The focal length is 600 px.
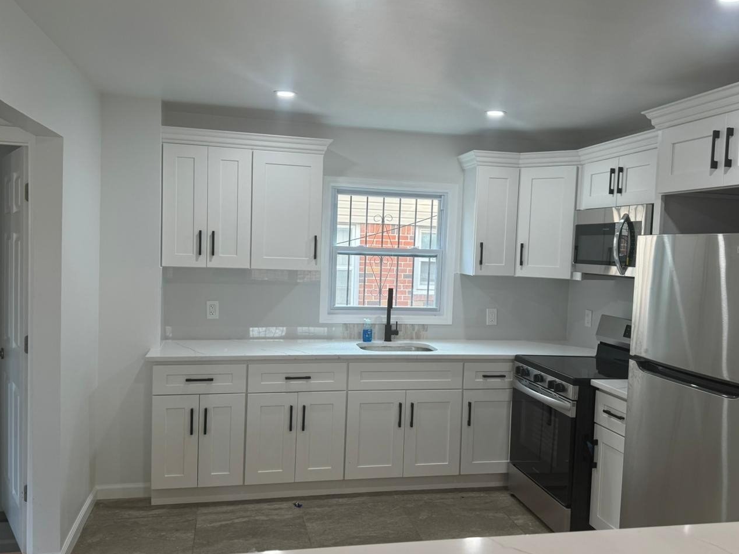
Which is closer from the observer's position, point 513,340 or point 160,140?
point 160,140

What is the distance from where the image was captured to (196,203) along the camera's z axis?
3.82 metres

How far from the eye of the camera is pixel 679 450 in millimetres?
2526

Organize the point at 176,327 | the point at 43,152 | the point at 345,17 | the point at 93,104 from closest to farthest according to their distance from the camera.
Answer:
the point at 345,17
the point at 43,152
the point at 93,104
the point at 176,327

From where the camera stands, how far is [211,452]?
144 inches

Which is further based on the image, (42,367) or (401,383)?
(401,383)

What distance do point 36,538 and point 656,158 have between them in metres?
3.68

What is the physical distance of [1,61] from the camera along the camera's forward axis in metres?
2.12

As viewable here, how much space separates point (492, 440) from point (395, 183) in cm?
192

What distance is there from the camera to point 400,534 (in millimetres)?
3412

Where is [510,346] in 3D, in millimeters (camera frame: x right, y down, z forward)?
(1018, 505, 4354)

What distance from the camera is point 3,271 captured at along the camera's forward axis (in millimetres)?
3261

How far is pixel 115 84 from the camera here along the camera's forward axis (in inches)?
132

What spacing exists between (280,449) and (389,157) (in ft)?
7.11

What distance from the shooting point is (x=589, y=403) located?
3.32 metres

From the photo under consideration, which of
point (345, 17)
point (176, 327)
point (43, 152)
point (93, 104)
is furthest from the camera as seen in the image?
point (176, 327)

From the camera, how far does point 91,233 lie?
349 cm

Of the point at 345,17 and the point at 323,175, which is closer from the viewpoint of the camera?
the point at 345,17

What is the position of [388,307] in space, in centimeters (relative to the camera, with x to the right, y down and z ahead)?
(13, 22, 434)

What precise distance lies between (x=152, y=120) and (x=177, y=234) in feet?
2.32

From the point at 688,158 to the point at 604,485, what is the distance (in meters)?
1.72

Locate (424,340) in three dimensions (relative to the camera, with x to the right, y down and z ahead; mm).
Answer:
(409, 479, 4507)

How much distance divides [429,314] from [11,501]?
2.87m
